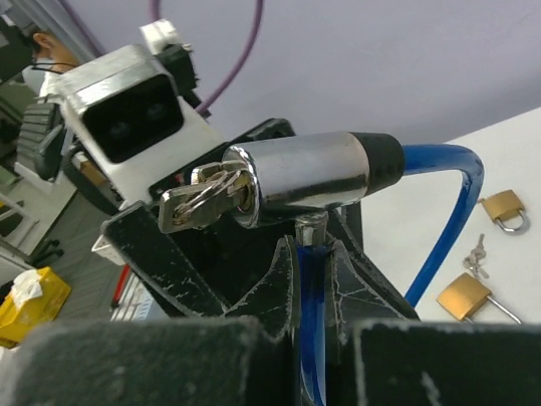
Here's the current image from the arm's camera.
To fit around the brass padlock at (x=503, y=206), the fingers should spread 5cm.
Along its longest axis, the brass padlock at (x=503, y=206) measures 7cm.
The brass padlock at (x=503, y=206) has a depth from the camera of 57cm.
